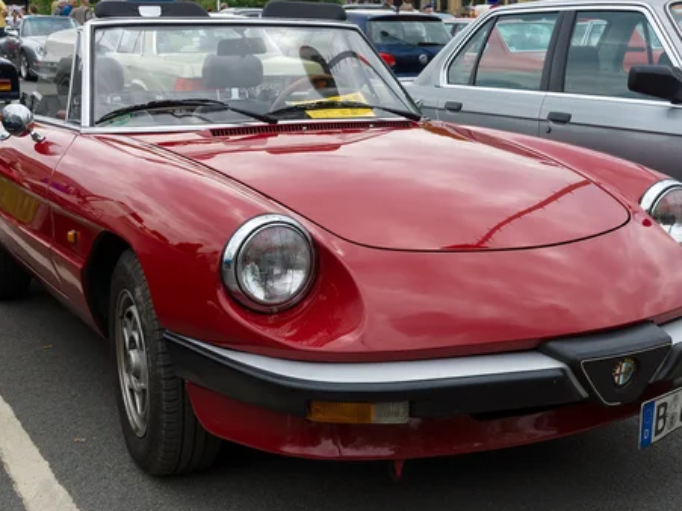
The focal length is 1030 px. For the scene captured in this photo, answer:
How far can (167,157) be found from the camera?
339 centimetres

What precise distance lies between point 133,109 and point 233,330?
156 centimetres

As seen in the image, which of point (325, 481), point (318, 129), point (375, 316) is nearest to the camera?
point (375, 316)

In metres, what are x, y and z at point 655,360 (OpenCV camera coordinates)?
(0.85, 0.28, 2.79)

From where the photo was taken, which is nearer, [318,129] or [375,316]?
[375,316]

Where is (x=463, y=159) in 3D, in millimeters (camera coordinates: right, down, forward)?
(414, -325, 3492)

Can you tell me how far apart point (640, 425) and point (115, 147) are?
6.54ft

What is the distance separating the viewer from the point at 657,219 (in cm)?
354

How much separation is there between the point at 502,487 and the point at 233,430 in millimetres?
927

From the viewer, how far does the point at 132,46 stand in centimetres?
418

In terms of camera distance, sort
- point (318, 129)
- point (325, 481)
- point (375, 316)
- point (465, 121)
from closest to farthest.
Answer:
point (375, 316) → point (325, 481) → point (318, 129) → point (465, 121)

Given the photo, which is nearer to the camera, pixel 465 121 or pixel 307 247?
pixel 307 247

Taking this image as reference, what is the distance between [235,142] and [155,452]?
1113mm

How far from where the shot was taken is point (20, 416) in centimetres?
391

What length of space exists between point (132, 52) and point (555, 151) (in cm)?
173

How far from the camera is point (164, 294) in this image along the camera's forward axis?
2.95 meters

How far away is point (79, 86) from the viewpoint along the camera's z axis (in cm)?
415

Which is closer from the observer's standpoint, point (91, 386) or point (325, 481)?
point (325, 481)

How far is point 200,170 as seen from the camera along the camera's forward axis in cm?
321

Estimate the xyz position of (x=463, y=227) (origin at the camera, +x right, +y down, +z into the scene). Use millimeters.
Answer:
(355, -81, 2986)

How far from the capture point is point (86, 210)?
3507mm

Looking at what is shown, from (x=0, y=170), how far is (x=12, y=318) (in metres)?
0.94

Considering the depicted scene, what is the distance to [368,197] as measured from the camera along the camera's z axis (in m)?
3.07
